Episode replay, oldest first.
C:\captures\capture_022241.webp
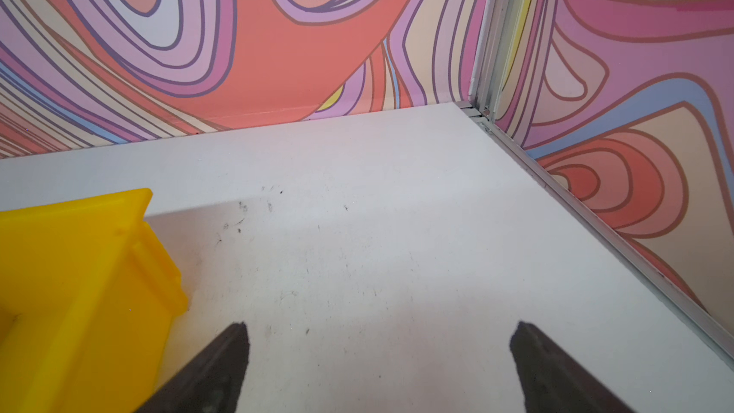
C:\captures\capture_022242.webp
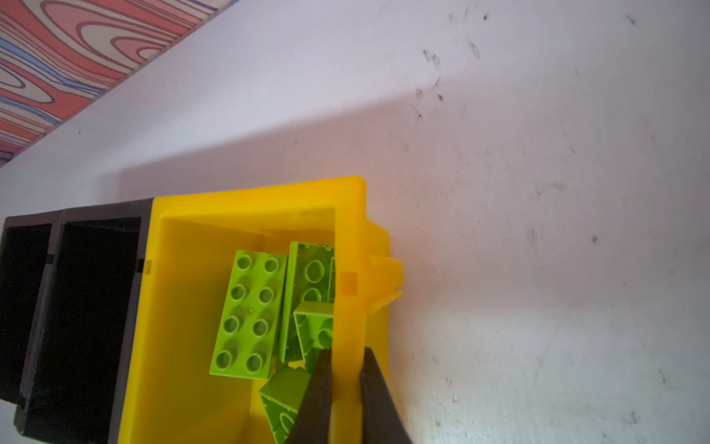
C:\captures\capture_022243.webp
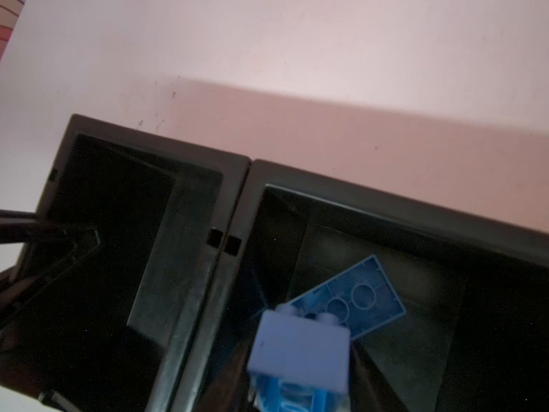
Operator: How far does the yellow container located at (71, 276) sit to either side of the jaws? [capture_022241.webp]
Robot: 19.7 cm to the left
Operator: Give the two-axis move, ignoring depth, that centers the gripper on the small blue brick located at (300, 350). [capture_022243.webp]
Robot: 0.1 cm to the right, then 1.5 cm up
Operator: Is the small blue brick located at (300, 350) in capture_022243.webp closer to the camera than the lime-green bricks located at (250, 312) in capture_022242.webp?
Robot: yes
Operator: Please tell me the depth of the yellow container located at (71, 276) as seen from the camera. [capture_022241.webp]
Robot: 18.4 cm
